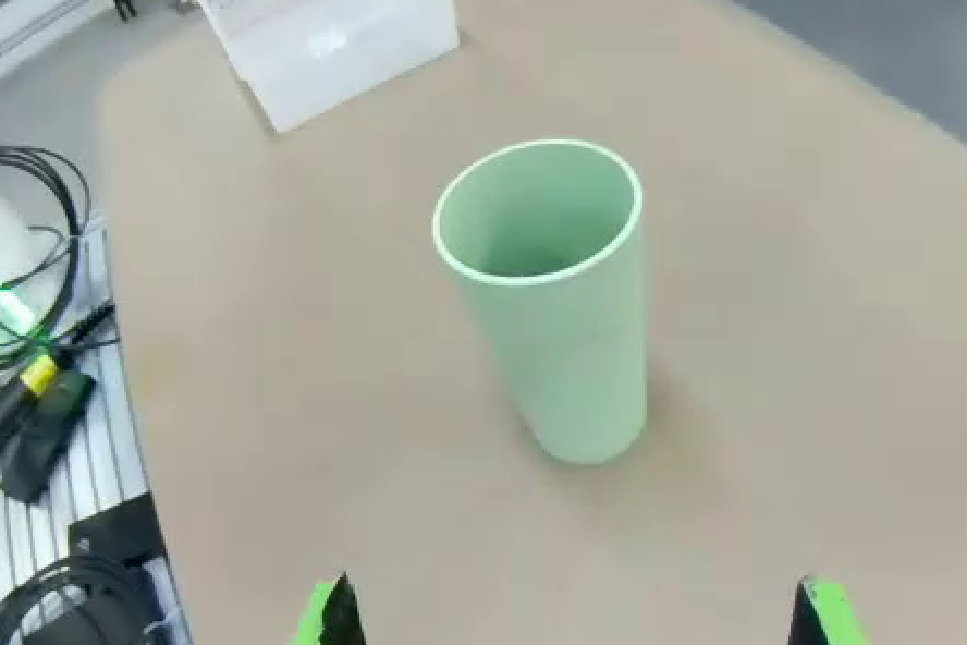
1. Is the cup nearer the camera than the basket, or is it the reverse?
The cup
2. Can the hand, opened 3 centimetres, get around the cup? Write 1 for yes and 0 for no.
0
